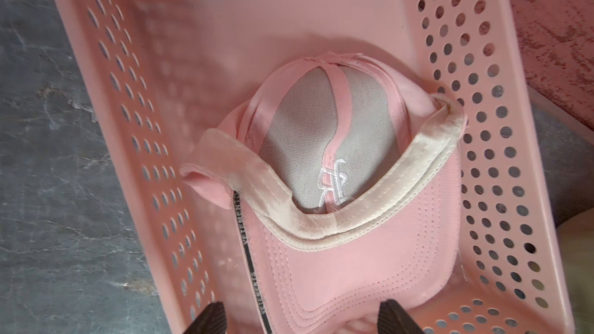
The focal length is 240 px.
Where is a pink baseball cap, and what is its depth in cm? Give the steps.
Position in the image: (329, 161)
Edges: (282, 67), (408, 307)
Size in pixels = sqrt((408 - 282)**2 + (307 - 67)**2) = 271 px
Real size ~ 21.5 cm
Depth = focal length * real size / size in pixels = 240 * 21.5 / 271 = 19.0 cm
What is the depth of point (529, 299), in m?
0.201
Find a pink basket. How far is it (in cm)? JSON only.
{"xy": [181, 33], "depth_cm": 18.3}
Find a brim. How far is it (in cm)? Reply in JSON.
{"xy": [315, 290], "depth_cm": 19.0}
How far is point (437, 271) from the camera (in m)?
0.199
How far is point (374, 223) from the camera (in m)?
0.203
